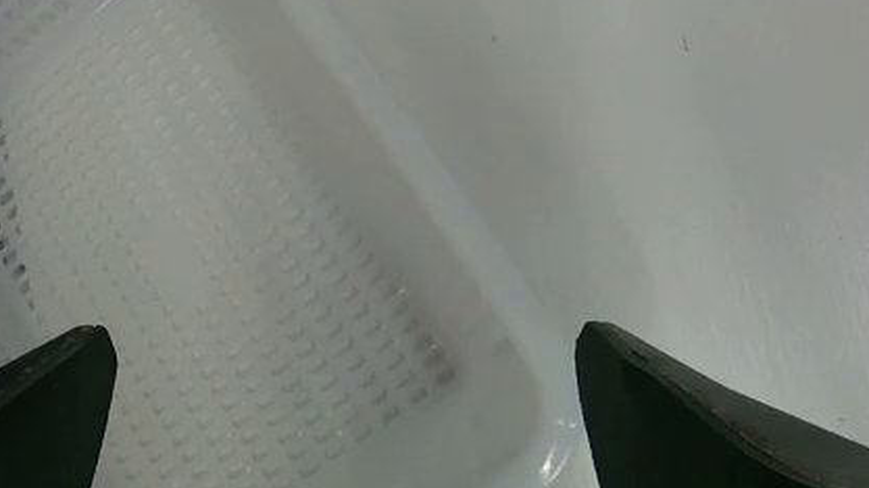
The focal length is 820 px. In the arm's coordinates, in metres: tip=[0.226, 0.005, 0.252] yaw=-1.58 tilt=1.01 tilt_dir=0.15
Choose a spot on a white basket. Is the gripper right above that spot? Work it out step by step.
White basket: pixel (59, 99)
Spot straight below the gripper: (465, 342)
Error right in the picture ~ -0.216 m
Error up in the picture ~ 0.130 m
Picture right, in the arm's axes = (cos(yaw), sin(yaw)) = (cos(-1.58), sin(-1.58)) = (-0.009, -1.000)
Picture up, in the arm's axes = (-sin(yaw), cos(yaw)) = (1.000, -0.009)
Move = error right * picture right + error up * picture up = -0.216 * (-0.009, -1.000) + 0.130 * (1.000, -0.009) = (0.132, 0.215) m
Target = tip + move = (0.226, 0.005) + (0.132, 0.215) = (0.358, 0.220) m
Distance to move = sqrt(0.132**2 + 0.215**2) = 0.252 m
Lined up (within 0.02 m)? 0.252 >= 0.02, so no
